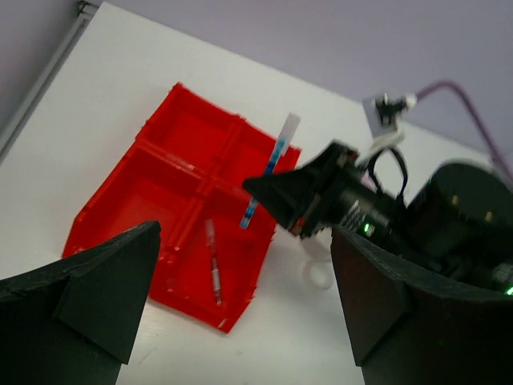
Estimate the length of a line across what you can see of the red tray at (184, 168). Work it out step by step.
True size ≈ 23.8 cm
Edge pixels: (115, 167), (270, 240)
Size in the image = √((270 − 115)² + (240 − 167)²) = 171 px
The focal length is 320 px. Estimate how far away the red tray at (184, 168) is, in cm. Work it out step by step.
Depth = focal length × true size ÷ size in the image = 320 × 23.8 ÷ 171 = 44.5 cm
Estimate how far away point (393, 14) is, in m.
0.608
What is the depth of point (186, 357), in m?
0.423
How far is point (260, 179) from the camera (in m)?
0.343
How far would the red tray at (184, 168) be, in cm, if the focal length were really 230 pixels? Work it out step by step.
Depth = focal length × true size ÷ size in the image = 230 × 23.8 ÷ 171 = 32.0 cm
